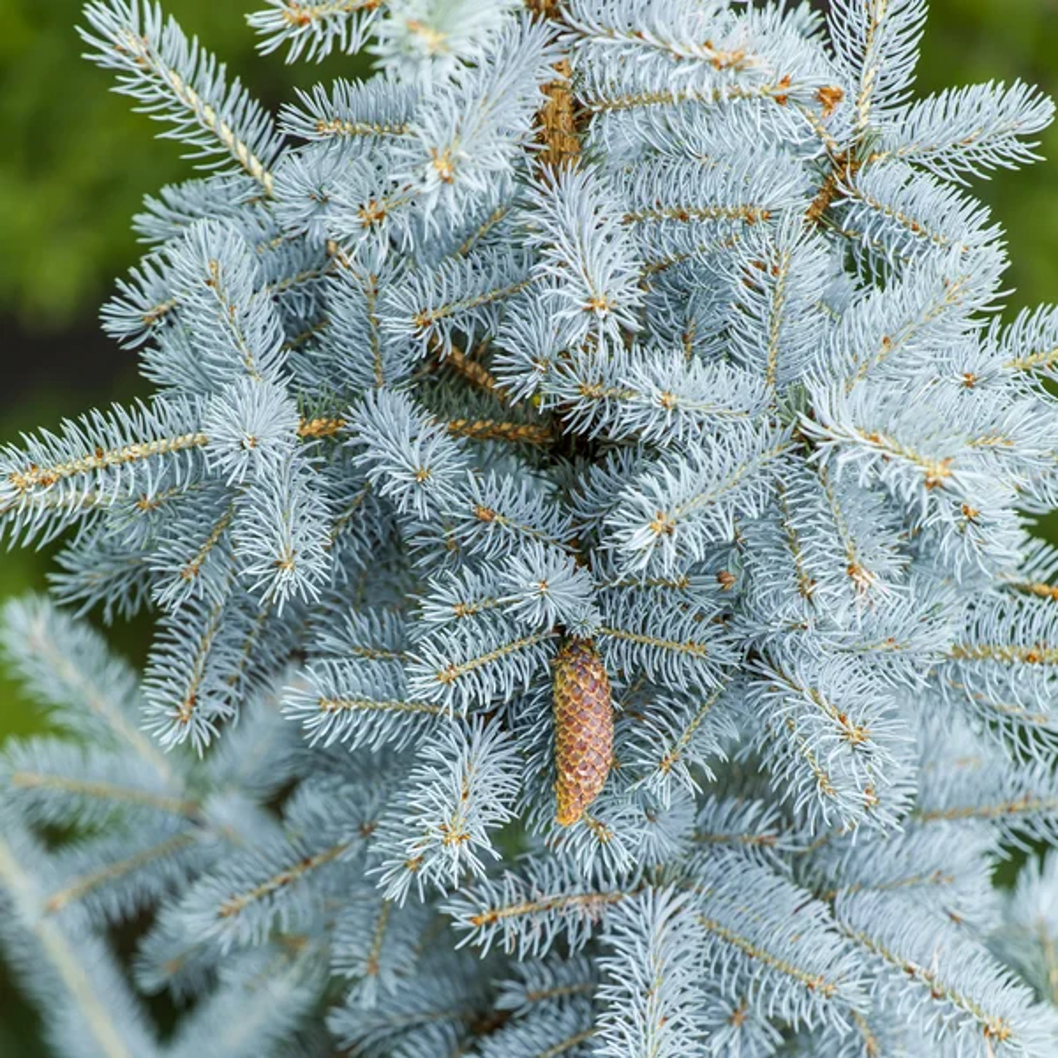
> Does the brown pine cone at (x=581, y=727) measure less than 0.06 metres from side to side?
yes
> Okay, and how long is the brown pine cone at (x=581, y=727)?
0.082 metres
